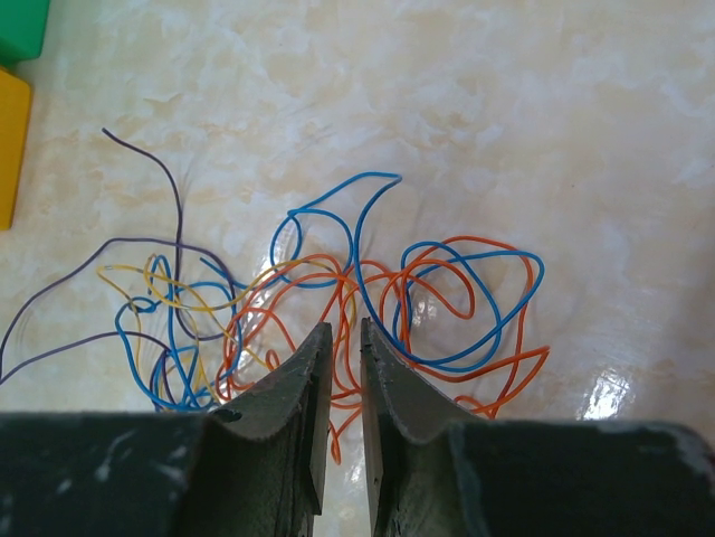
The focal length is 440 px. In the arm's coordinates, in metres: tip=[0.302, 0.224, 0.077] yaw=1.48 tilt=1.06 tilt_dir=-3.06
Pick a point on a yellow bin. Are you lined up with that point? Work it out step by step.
Yellow bin: at (18, 112)
Spot straight below the gripper: (388, 335)
Error right in the picture: about -0.246 m
Error up in the picture: about 0.147 m
Picture right, in the arm's axes = (cos(yaw), sin(yaw)) = (cos(1.48), sin(1.48)) = (0.091, 0.996)
Picture up, in the arm's axes = (-sin(yaw), cos(yaw)) = (-0.996, 0.091)
Move = error right * picture right + error up * picture up = -0.246 * (0.091, 0.996) + 0.147 * (-0.996, 0.091) = (-0.169, -0.232) m
Goal = tip + move = (0.302, 0.224) + (-0.169, -0.232) = (0.133, -0.008) m
Length of the move = sqrt((-0.169)^2 + (-0.232)^2) = 0.287 m
Lined up (within 0.02 m)? 0.287 >= 0.02, so no
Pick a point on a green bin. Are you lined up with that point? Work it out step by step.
Green bin: at (24, 17)
Spot straight below the gripper: (388, 335)
Error right in the picture: about -0.238 m
Error up in the picture: about 0.207 m
Picture right, in the arm's axes = (cos(yaw), sin(yaw)) = (cos(1.48), sin(1.48)) = (0.091, 0.996)
Picture up, in the arm's axes = (-sin(yaw), cos(yaw)) = (-0.996, 0.091)
Move = error right * picture right + error up * picture up = -0.238 * (0.091, 0.996) + 0.207 * (-0.996, 0.091) = (-0.228, -0.218) m
Goal = tip + move = (0.302, 0.224) + (-0.228, -0.218) = (0.074, 0.006) m
Length of the move = sqrt((-0.228)^2 + (-0.218)^2) = 0.315 m
Lined up (within 0.02 m)? 0.315 >= 0.02, so no
